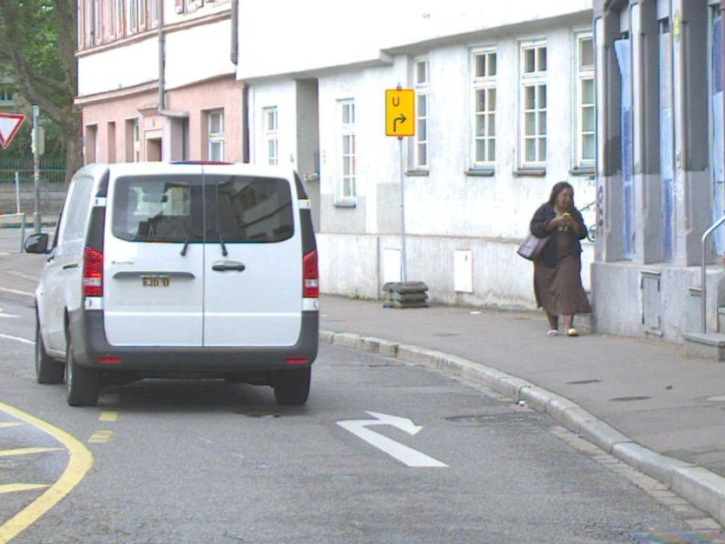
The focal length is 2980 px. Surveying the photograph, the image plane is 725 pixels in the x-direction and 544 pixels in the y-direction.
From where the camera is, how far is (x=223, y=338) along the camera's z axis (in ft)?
71.1

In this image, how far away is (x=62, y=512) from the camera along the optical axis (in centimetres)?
1511

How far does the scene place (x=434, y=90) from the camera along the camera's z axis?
42.2m

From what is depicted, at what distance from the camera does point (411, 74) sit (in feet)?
141

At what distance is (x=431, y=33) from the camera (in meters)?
41.3

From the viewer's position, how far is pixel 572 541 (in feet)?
47.6

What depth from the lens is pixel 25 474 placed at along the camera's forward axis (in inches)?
687

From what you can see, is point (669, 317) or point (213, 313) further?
point (669, 317)

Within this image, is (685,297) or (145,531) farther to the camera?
(685,297)

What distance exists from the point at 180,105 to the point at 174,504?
137ft

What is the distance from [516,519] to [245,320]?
6742 mm

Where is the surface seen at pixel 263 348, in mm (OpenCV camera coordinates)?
(-721, 556, 21715)

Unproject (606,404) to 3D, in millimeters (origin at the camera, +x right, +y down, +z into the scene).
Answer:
(1800, 971, 22031)

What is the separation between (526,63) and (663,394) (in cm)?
1634

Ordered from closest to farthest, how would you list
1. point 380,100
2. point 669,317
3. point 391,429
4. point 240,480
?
point 240,480 < point 391,429 < point 669,317 < point 380,100

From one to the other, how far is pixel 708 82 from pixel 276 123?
24.0 meters

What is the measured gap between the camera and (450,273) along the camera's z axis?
41088mm

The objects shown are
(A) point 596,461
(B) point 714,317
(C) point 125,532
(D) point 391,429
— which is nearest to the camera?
(C) point 125,532

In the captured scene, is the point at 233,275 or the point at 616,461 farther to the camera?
the point at 233,275

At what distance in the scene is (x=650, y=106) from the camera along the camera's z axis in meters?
30.8

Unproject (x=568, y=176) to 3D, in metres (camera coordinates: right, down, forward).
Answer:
(2.54, -1.17, 36.87)

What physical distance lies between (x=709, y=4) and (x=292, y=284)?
6.93 meters

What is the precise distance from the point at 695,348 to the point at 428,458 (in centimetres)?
922
